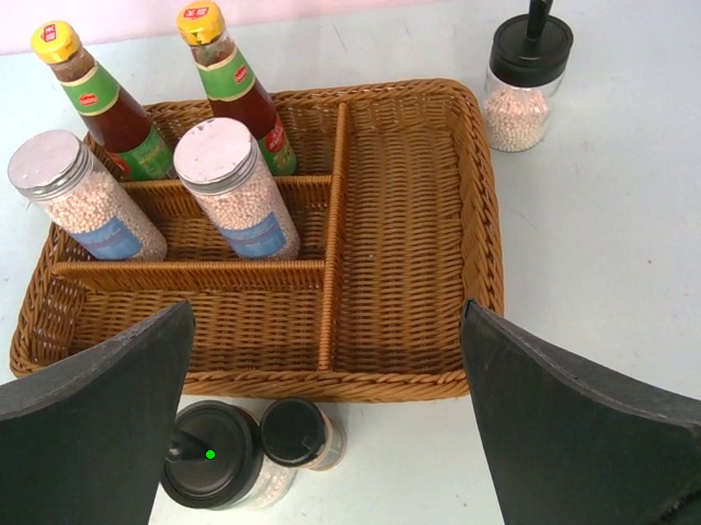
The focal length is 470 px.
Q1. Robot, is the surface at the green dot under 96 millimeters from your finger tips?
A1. No

